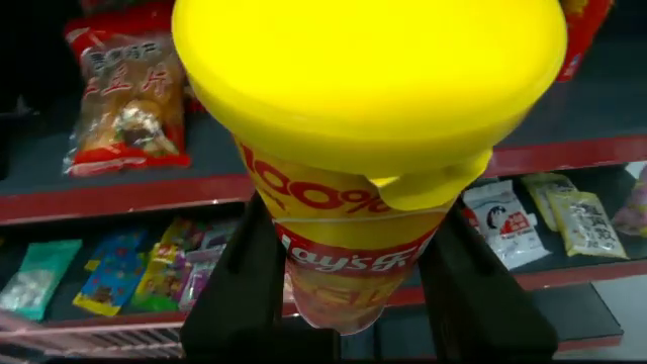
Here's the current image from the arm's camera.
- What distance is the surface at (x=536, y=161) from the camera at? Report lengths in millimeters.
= 456
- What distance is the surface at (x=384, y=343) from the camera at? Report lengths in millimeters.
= 1075
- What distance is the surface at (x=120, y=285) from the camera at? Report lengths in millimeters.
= 820
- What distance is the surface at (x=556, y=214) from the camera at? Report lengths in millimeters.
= 853
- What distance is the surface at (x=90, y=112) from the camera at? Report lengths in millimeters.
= 490
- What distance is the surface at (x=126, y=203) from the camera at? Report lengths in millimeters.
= 467
